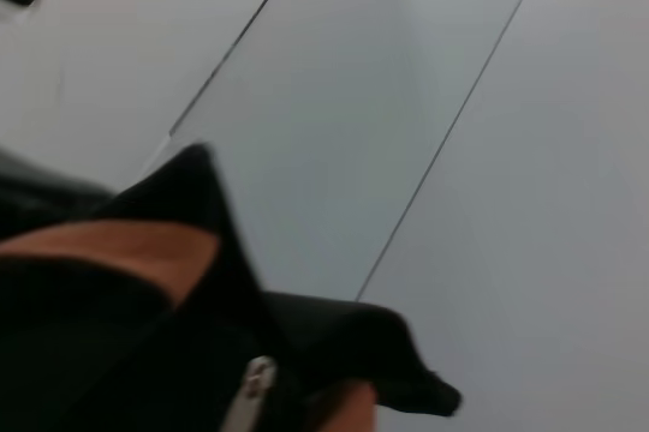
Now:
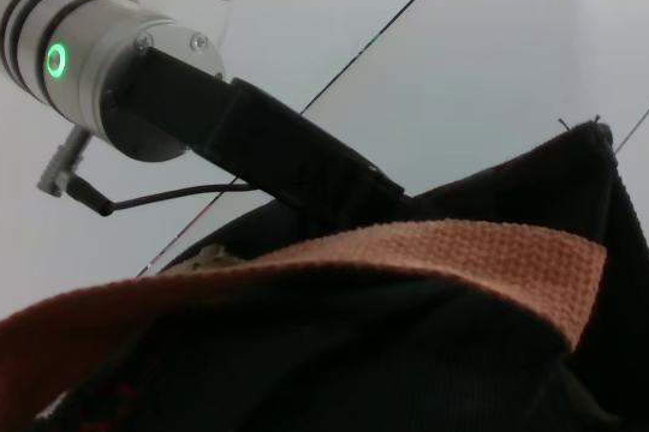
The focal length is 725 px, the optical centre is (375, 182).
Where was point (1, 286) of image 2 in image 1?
out of view
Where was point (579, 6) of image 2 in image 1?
out of view
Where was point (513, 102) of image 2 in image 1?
[358, 93]
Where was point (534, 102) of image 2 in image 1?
[376, 90]
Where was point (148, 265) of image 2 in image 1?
hidden
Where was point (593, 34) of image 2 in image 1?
[420, 18]
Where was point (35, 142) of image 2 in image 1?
out of view
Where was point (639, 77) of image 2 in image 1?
[466, 51]
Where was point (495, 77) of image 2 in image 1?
[338, 71]
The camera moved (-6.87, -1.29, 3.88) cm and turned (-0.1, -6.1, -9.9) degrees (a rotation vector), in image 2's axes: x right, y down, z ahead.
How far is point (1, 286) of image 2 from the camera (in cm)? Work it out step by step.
Match in image 1: out of view, so can't triangulate
Depth by eye: about 77.4 cm
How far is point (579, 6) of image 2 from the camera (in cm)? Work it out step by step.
Match in image 1: out of view, so can't triangulate
Depth by eye: about 87.7 cm
